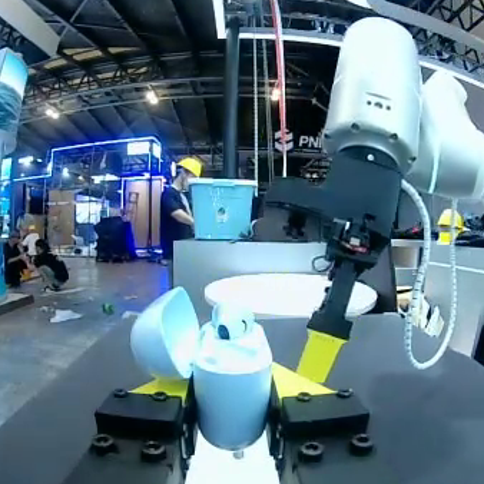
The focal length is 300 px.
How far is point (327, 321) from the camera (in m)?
0.210
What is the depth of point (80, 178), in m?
5.666
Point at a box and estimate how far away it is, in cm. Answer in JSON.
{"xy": [222, 201], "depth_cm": 156.9}
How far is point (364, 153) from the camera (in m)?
0.229
